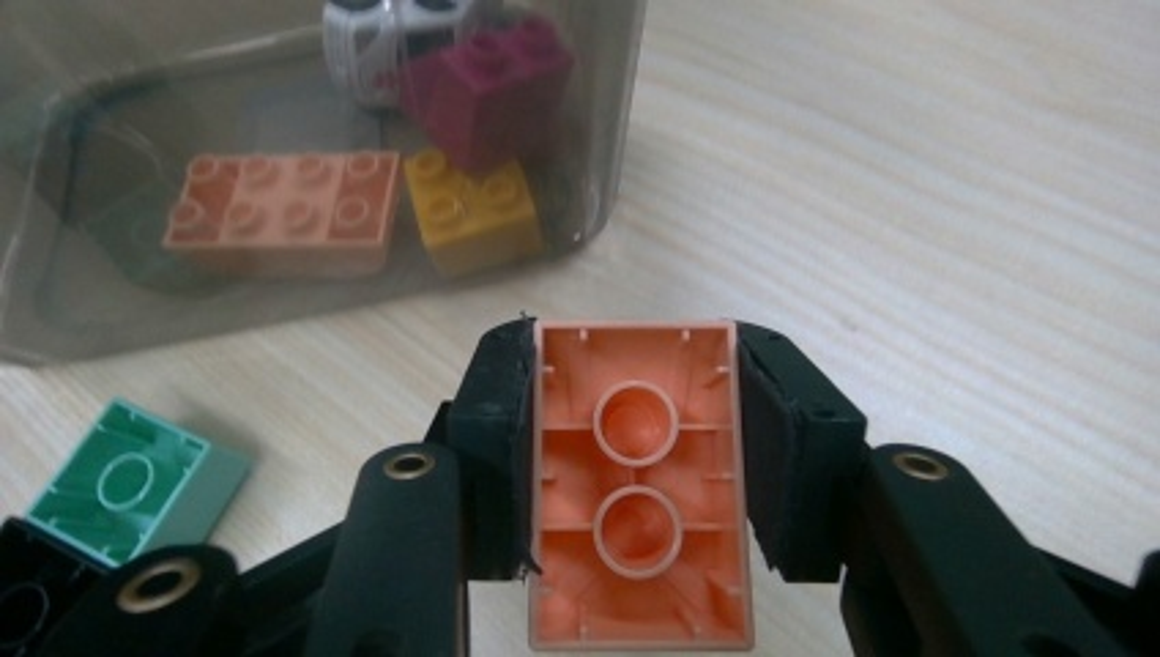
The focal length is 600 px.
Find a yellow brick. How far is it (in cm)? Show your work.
Location: (471, 206)
Opposite edges: (418, 218), (530, 191)
Apparent span = sqrt((530 - 418)^2 + (218 - 191)^2) = 115 px
Physical span ≈ 3.1 cm
Depth = focal length * physical span / apparent span = 600 * 3.1 / 115 = 16.2 cm
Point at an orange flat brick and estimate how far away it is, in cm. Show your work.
Location: (280, 198)
Opposite edges: (170, 213), (392, 213)
Apparent span = 392 - 170 = 222 px
Physical span ≈ 6.4 cm
Depth = focal length * physical span / apparent span = 600 * 6.4 / 222 = 17.3 cm
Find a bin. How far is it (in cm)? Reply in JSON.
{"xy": [83, 329], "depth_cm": 18.1}
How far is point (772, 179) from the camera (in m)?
0.194
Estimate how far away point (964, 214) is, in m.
0.184
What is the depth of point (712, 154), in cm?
19.9
